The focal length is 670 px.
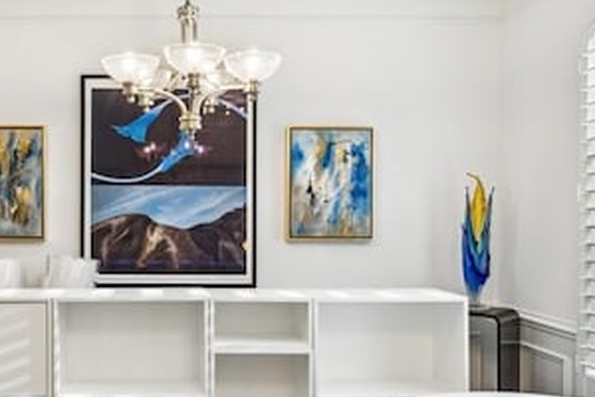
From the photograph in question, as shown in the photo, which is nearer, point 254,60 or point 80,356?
point 254,60

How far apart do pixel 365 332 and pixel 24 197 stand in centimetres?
208

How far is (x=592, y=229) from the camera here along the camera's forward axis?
3.41 meters

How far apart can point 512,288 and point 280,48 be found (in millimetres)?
1925

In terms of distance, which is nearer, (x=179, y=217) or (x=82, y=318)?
(x=82, y=318)

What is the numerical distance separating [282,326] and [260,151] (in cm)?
124

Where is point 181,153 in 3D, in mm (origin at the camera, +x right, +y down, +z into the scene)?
(-687, -264, 3928)

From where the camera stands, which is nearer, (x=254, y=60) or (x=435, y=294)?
(x=254, y=60)

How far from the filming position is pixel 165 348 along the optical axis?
2.99 metres

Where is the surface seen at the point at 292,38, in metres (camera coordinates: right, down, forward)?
(-0.05, -0.95, 4.15)

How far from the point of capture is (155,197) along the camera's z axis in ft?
12.8

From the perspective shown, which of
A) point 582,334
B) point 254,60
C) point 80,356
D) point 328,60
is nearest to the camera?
point 254,60

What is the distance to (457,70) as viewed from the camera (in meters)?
4.33

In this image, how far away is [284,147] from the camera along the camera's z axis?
410cm

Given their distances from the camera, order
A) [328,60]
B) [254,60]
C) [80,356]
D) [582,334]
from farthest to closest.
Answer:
[328,60]
[582,334]
[80,356]
[254,60]

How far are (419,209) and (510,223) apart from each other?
50 centimetres

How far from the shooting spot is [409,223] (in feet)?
13.9

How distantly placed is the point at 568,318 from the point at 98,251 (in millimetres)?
2491

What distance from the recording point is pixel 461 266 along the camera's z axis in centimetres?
429

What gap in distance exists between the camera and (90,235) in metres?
3.82

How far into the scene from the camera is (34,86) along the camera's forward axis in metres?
3.83

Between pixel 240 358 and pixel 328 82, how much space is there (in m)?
1.84

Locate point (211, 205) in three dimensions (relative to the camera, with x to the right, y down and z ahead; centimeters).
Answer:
(-52, 4, 396)
